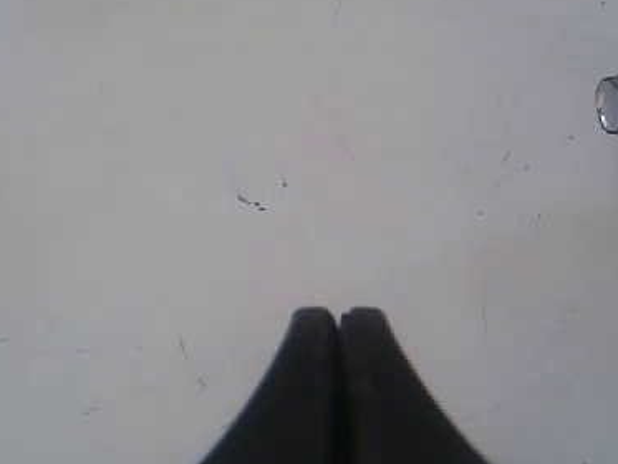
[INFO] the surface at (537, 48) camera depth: 39.1 cm
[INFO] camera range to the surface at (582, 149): 34.2 cm
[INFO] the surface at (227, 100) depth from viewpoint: 37.2 cm
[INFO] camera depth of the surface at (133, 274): 30.3 cm
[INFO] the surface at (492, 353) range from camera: 27.5 cm
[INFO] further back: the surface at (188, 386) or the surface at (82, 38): the surface at (82, 38)
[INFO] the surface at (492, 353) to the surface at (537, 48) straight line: 18.1 cm
